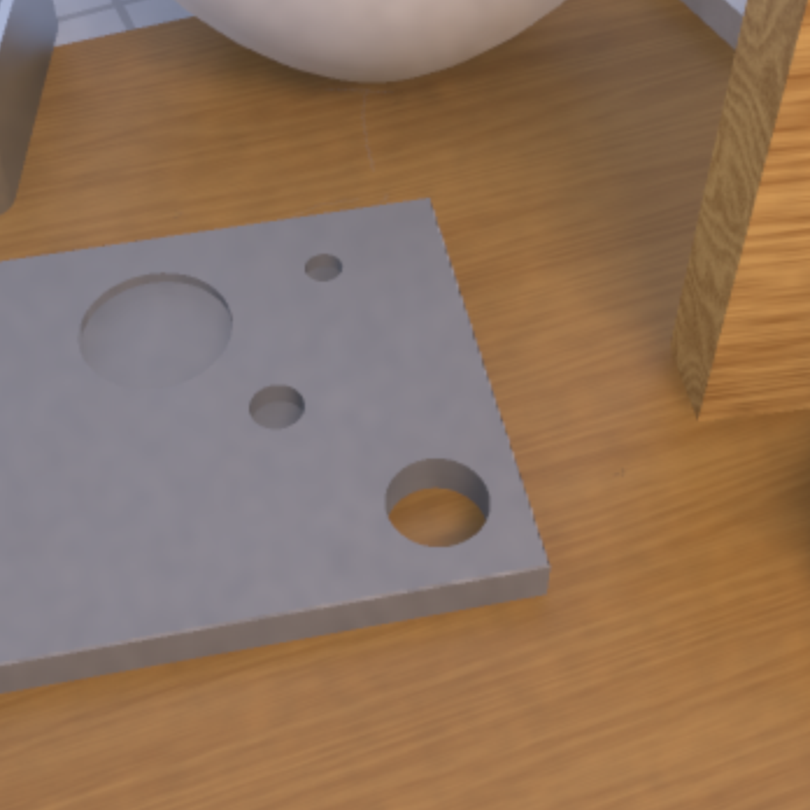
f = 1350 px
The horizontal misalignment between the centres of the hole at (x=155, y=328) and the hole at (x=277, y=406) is 0.036 m.
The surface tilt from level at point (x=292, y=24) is 64°.
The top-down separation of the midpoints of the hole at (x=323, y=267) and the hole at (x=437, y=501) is 0.069 m.
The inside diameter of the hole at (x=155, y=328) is 0.035 m.
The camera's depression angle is 52°.
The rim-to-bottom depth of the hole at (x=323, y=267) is 0.004 m.
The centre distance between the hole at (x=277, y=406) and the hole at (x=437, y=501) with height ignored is 0.041 m.
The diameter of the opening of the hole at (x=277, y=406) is 0.012 m.
